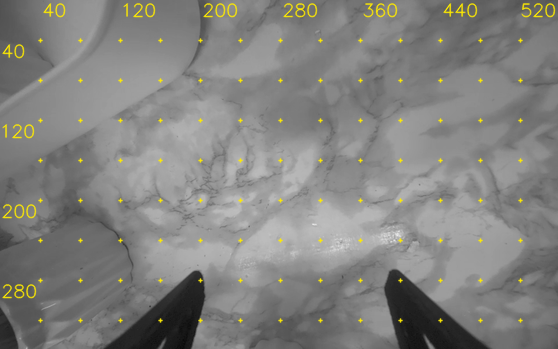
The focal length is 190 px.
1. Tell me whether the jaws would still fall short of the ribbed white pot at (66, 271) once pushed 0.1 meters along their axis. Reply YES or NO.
NO
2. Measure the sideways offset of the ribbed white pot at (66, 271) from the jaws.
left 0.195 meters
